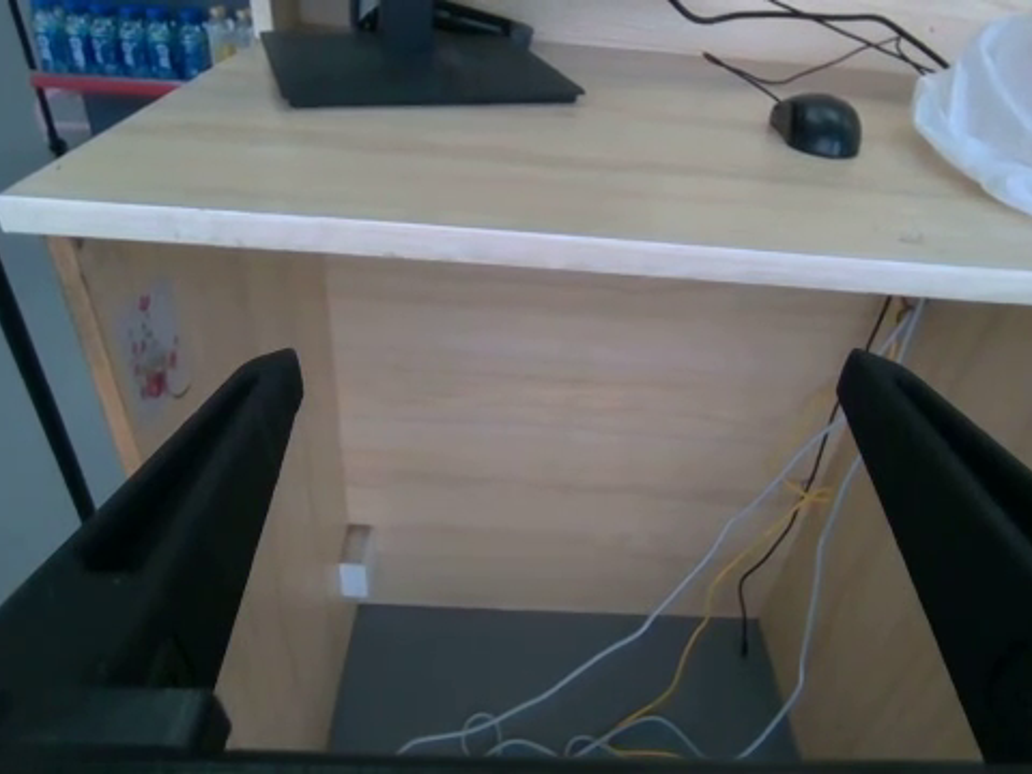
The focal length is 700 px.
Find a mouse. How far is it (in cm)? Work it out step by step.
Pixel: (813, 119)
Endpoints: (770, 119), (861, 130)
Apparent size = √((861 - 770)² + (130 - 119)²) = 92 px
Real size ≈ 6.7 cm
Depth = focal length × real size / apparent size = 700 × 6.7 / 92 = 51.0 cm
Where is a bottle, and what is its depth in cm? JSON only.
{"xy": [106, 54], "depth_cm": 168.6}
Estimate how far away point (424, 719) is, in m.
1.13
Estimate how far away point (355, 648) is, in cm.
119.7
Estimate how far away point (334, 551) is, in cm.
104.5
